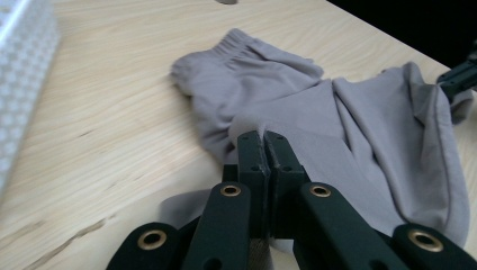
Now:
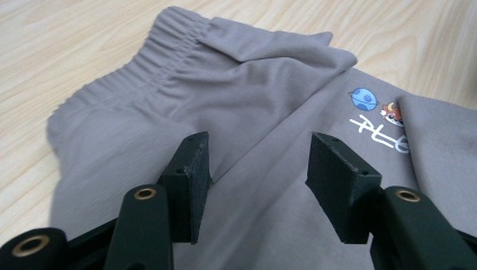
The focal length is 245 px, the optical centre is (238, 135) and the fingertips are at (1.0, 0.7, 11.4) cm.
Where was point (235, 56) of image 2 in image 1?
[264, 56]
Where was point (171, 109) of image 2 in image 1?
[229, 73]
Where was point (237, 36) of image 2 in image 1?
[266, 48]
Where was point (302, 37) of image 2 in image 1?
[298, 57]
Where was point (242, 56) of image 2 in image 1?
[267, 57]
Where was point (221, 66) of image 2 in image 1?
[257, 59]
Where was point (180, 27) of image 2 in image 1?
[240, 38]
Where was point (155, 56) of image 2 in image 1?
[225, 48]
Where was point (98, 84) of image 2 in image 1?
[195, 54]
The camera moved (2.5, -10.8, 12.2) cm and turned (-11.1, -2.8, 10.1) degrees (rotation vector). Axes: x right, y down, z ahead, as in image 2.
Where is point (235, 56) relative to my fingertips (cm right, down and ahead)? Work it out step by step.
Same point in image 1: (264, 56)
Lens distortion: small
With the camera's turn undone = (264, 56) rotated by (11.1, 2.8, -10.1) degrees = (259, -6)
Shift in y = -6 - 56 = -62 px
Pixels from centre = -6 - 135 = -141 px
Depth = (focal length * move down - pixels from centre * move ahead) / shift = (245 * (-10.8) - (-141) * 12.2) / (-62) = (-2646 - (-1720.2)) / (-62) = -925.8 / (-62) = 14.9 cm
Right of the camera = (x - centre x) * depth / focal length = (235 - 238) * 14.9 / 245 = -0.2 cm
Down from the camera = (y - centre y) * depth / focal length = (56 - 135) * 14.9 / 245 = -4.8 cm
From the fingertips = (right, down, depth) - fingertips = (-0.2, -4.8, 14.9) - (1.0, 0.7, 11.4) = (-1.2, -5.5, 3.5) cm
Between the fingers? no
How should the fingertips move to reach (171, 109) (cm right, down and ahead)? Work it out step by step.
Same point in image 1: (229, 73)
Lens distortion: small
With the camera's turn undone = (229, 73) rotated by (11.1, 2.8, -10.1) degrees = (225, 21)
Shift in y = 21 - 109 = -88 px
Pixels from centre = 21 - 135 = -114 px
Depth = (focal length * move down - pixels from centre * move ahead) / shift = (245 * (-10.8) - (-114) * 12.2) / (-88) = (-2646 - (-1390.8)) / (-88) = -1255.2 / (-88) = 14.3 cm
Right of the camera = (x - centre x) * depth / focal length = (171 - 238) * 14.3 / 245 = -3.9 cm
Down from the camera = (y - centre y) * depth / focal length = (109 - 135) * 14.3 / 245 = -1.5 cm
From the fingertips = (right, down, depth) - fingertips = (-3.9, -1.5, 14.3) - (1.0, 0.7, 11.4) = (-4.9, -2.2, 2.9) cm
Between the fingers? no
